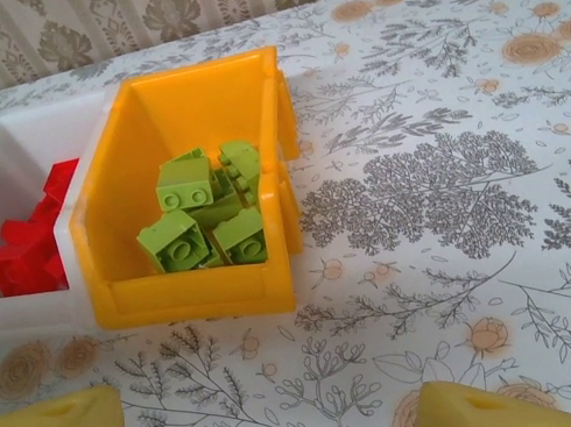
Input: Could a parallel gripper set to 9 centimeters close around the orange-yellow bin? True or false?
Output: False.
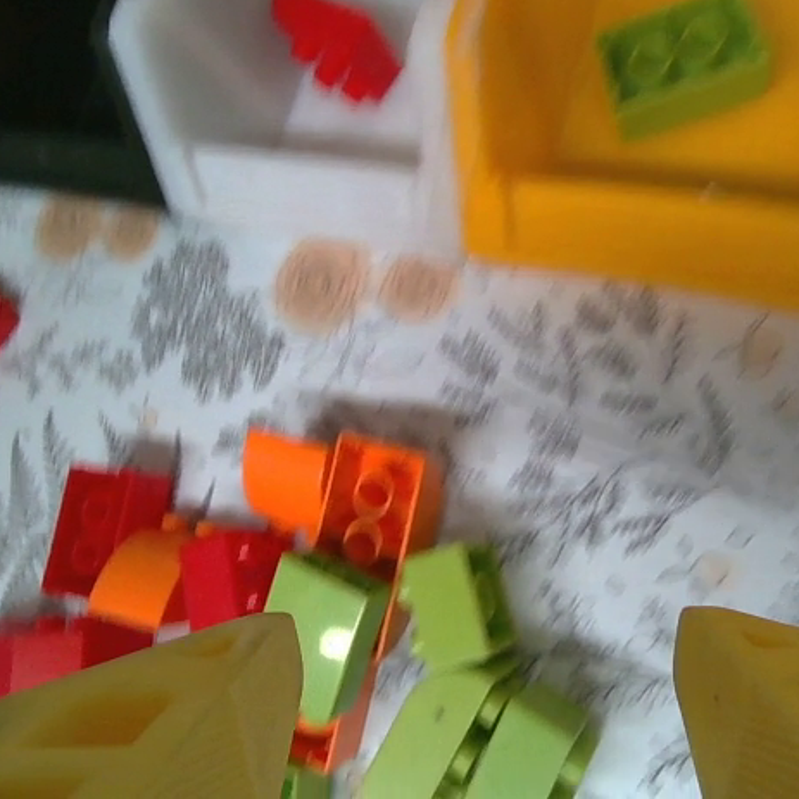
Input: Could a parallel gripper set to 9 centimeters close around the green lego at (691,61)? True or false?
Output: True.
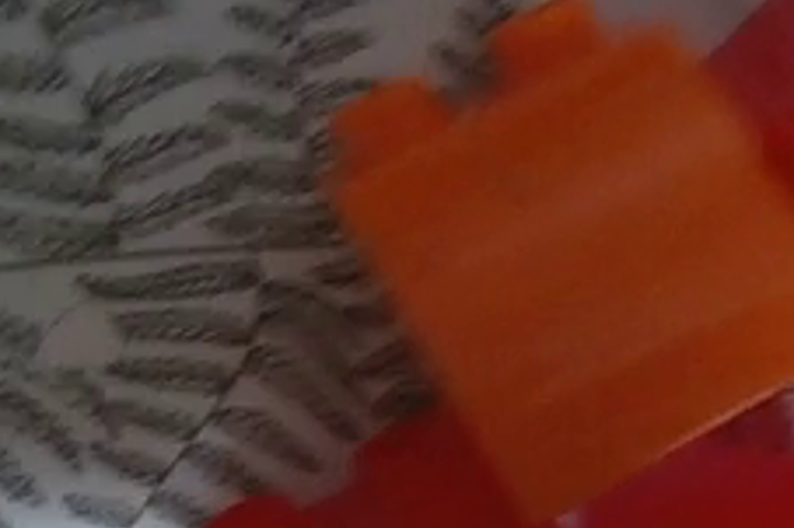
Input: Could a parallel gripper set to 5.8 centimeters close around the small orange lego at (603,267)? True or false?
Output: True.
